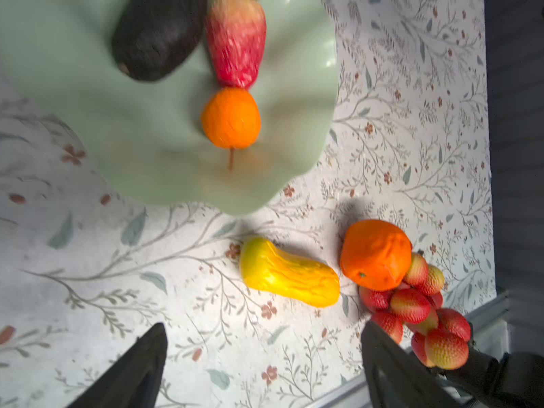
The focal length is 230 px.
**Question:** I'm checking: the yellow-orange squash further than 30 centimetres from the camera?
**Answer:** no

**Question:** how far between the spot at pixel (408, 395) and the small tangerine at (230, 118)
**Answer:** 18.0 centimetres

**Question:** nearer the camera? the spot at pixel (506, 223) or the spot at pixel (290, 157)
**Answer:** the spot at pixel (290, 157)

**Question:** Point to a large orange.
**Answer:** (375, 254)

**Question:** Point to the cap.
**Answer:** I can't spot any cap.

